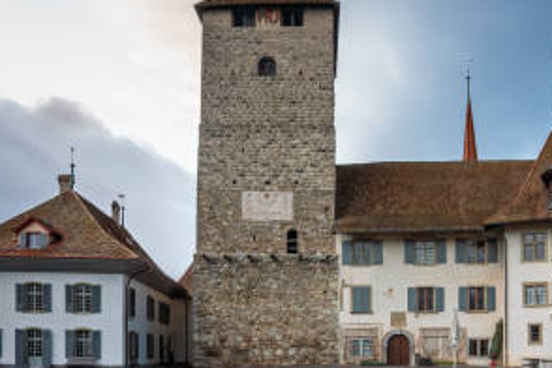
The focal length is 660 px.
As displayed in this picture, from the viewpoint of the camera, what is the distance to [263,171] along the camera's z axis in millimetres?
36214

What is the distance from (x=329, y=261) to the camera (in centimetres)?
3477

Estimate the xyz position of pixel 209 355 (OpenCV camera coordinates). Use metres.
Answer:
(-3.42, 9.00, 34.59)

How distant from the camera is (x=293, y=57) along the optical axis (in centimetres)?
3739

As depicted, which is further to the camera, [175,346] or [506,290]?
[175,346]

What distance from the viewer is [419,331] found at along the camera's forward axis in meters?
33.1

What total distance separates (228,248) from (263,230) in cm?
214

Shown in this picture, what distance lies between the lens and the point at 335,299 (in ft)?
113

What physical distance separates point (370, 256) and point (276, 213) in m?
5.54

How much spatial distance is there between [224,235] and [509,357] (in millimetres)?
15946

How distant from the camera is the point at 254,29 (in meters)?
37.9

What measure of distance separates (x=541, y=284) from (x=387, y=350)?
8.49 metres

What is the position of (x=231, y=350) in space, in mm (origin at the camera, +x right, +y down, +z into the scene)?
(-2254, 8722, 34586)

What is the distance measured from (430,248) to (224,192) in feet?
37.5

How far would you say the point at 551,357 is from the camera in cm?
2911

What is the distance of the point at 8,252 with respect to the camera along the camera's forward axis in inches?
1325

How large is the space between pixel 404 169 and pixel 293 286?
9651 millimetres

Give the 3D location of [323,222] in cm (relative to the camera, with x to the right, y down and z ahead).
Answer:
(261, 207, 3520)

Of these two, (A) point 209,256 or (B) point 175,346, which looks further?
(B) point 175,346

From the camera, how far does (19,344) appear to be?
1302 inches

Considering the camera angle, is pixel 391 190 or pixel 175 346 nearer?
pixel 391 190
